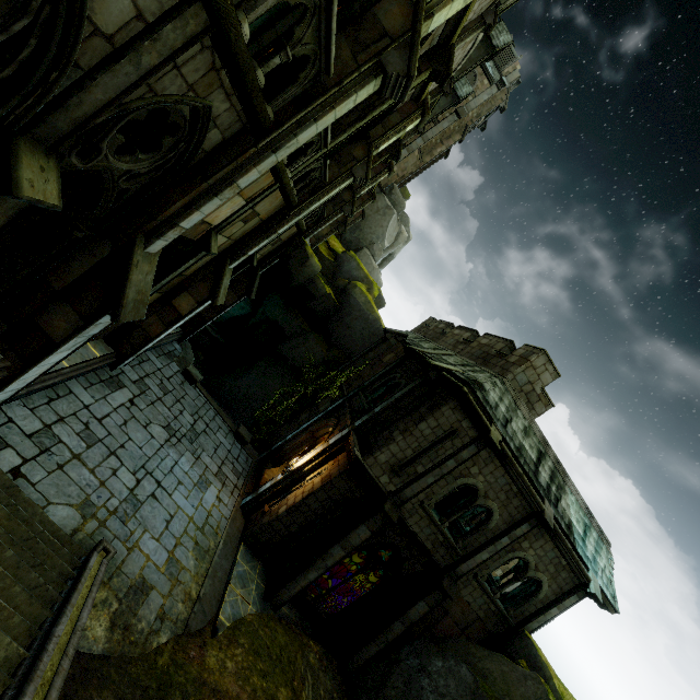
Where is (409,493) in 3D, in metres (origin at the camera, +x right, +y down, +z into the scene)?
(2.10, 5.07, 12.34)

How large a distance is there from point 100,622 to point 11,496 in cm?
326

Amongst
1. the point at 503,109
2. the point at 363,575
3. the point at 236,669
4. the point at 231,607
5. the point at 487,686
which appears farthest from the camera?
the point at 503,109

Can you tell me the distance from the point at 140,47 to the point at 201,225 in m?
5.56

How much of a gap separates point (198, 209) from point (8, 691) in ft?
23.8

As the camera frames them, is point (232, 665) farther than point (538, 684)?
No

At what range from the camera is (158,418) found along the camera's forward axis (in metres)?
13.2

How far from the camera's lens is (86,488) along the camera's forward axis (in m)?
8.98

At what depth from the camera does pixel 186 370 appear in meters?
16.6

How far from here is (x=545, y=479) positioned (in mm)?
13328

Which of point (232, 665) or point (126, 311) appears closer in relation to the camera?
point (126, 311)

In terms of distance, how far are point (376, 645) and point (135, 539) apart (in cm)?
918

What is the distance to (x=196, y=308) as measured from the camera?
12.3 metres

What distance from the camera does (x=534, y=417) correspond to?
45.4ft

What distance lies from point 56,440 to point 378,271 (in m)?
27.4

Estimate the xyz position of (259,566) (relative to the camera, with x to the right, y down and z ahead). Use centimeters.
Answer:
(-326, 780, 1263)

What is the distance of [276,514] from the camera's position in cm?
1270

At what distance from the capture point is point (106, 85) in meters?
3.58

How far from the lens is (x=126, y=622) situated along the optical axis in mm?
7840

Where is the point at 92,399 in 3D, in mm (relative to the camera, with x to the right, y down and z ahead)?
(-8044, 1554, 10930)

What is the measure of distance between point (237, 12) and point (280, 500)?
540 inches

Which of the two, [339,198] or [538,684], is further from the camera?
[339,198]

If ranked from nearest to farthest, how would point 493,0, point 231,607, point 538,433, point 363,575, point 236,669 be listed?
point 236,669, point 231,607, point 538,433, point 493,0, point 363,575
